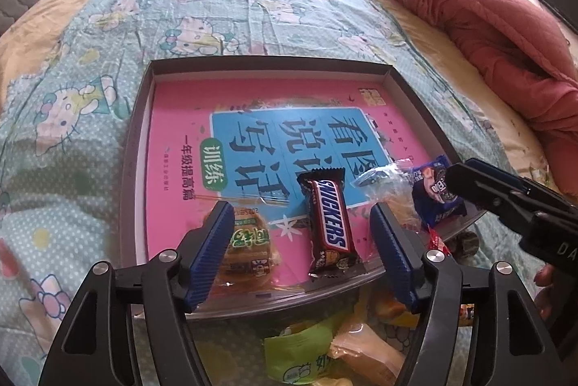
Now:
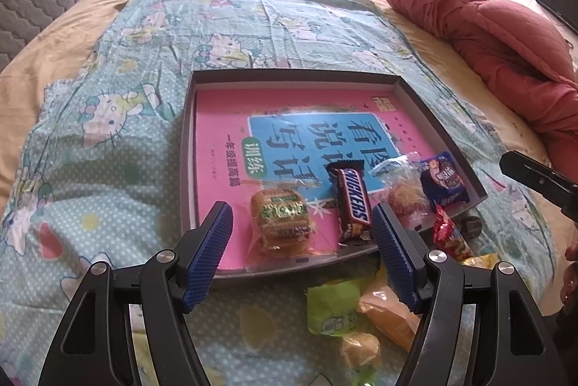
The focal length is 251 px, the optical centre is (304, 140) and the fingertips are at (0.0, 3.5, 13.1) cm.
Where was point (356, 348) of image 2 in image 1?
out of view
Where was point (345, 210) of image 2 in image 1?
[318, 234]
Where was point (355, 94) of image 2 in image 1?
[339, 85]
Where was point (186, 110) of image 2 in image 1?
[138, 106]
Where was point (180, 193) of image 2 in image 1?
[122, 209]
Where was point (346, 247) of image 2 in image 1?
[317, 280]
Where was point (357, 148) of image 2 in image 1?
[338, 151]
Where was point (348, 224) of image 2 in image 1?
[321, 252]
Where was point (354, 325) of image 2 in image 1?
[325, 369]
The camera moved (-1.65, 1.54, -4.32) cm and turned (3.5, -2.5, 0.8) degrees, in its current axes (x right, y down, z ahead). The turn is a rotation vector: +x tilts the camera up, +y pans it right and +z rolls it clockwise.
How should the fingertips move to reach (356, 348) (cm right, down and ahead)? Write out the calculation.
Match in image 1: out of view, so can't triangulate
Depth by eye ~ 12.3 cm
Right of the camera ~ 3.5 cm
Down from the camera ~ 13.9 cm
Offset = (right, down, depth) - fingertips = (3.5, 13.9, 12.3) - (0.0, 3.5, 13.1) = (3.5, 10.4, -0.8) cm
Between the fingers? no
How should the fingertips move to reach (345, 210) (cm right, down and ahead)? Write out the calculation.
Match in image 1: (318, 234)
Lens distortion: small
Without the rotation = (318, 234) rotated by (-3.5, 2.5, -0.8) degrees = (331, 252)
Disparity in y = 252 - 210 = 42 px
Pixels from centre = 252 - 140 = 112 px
Depth = (focal length * move down - pixels from centre * move ahead) / disparity = (251 * 1.54 - 112 * (-4.32)) / 42 = (386.54 - (-483.84)) / 42 = 870.38 / 42 = 20.7 cm
Right of the camera ~ 3.5 cm
Down from the camera ~ 5.9 cm
Offset = (right, down, depth) - fingertips = (3.5, 5.9, 20.7) - (0.0, 3.5, 13.1) = (3.5, 2.4, 7.6) cm
Between the fingers? no
